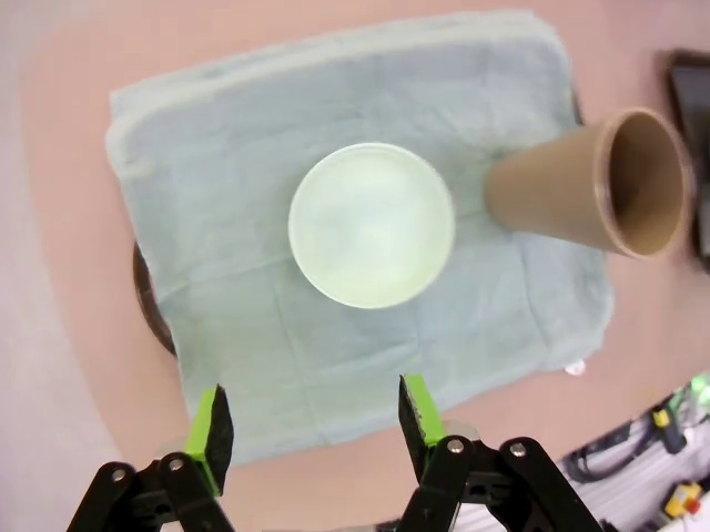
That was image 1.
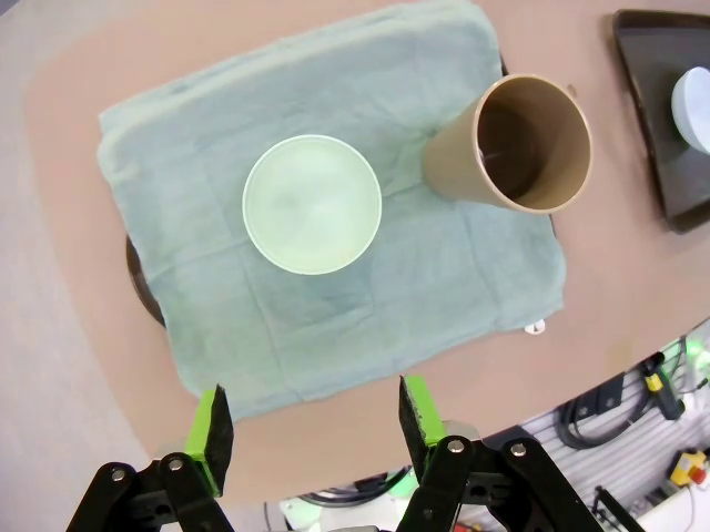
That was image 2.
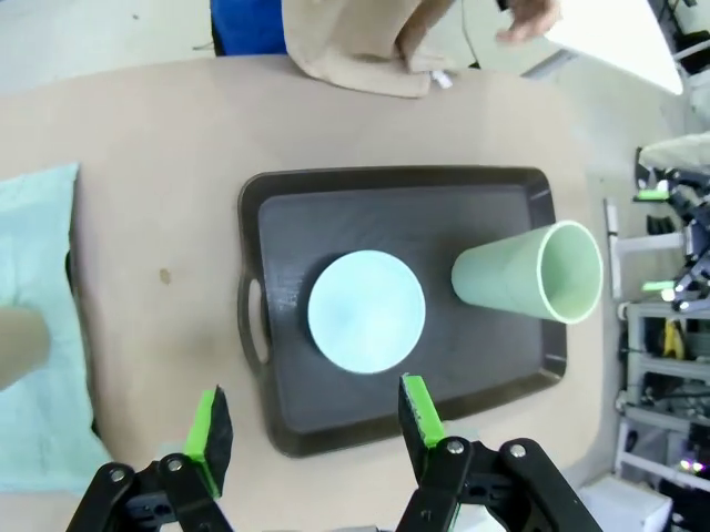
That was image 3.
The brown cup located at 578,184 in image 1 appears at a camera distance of 185 mm.
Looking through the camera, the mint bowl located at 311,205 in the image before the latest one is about 355 mm away.
